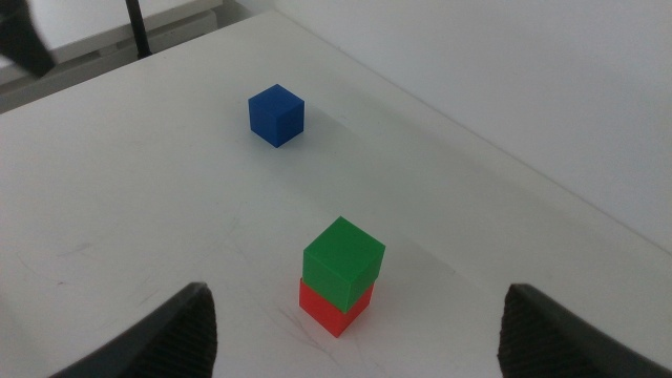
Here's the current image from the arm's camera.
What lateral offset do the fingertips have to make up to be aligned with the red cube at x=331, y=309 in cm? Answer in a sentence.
For the fingers to line up with the red cube at x=331, y=309, the hand should shift 1 cm left.
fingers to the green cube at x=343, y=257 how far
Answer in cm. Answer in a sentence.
The straight-line distance between the gripper tips and the green cube at x=343, y=257 is 26 cm.
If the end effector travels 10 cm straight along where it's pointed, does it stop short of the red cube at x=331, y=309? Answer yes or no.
Yes
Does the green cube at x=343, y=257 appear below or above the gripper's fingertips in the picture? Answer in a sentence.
In the picture, the green cube at x=343, y=257 is above the gripper's fingertips.
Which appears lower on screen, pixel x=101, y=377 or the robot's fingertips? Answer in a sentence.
Pixel x=101, y=377 is lower in the camera image.
